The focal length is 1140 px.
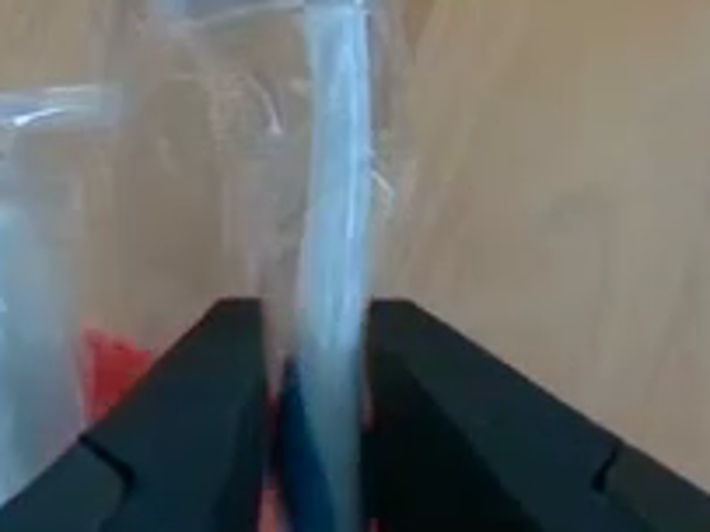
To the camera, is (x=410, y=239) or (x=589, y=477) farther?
(x=410, y=239)

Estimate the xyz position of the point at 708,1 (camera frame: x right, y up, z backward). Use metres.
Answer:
(0.051, 0.039, -0.169)

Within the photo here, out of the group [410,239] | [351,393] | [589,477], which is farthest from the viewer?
[410,239]

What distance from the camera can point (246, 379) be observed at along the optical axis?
0.087 metres

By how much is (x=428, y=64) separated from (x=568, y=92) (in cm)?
2.1

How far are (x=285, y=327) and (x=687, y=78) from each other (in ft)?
0.297

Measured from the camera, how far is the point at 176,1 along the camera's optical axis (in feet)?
0.352

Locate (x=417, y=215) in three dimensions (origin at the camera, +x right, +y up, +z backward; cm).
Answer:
(0.9, 0.8, -16.7)

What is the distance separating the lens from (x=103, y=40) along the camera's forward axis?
0.579ft

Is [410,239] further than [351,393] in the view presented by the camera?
Yes

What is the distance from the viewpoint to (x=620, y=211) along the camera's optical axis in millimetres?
165

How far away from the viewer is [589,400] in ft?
0.527

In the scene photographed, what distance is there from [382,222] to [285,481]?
0.074m

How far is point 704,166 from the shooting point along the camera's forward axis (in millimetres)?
165

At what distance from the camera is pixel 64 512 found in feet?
0.212

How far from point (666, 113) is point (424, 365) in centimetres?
8.9

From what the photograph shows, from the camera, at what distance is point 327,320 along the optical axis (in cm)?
10.0

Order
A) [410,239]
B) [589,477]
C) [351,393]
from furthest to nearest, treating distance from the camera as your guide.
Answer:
[410,239], [351,393], [589,477]

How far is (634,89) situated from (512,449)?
0.102 meters

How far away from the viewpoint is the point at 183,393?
3.27 inches

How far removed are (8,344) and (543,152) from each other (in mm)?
84

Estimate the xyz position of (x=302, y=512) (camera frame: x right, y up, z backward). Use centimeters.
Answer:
(-0.5, -2.1, -9.8)

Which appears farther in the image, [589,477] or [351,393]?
[351,393]
